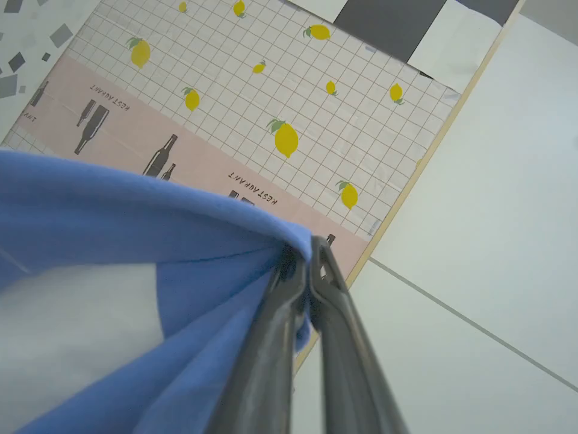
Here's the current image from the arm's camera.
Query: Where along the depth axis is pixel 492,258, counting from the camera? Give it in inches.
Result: 38.1 in
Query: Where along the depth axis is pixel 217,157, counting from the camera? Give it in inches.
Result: 37.1 in
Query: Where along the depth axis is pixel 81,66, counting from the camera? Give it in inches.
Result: 40.4 in
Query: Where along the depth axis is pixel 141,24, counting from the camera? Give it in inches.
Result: 40.5 in
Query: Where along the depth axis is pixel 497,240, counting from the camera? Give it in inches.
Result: 38.3 in
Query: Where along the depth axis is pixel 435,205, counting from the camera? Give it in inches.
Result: 39.6 in
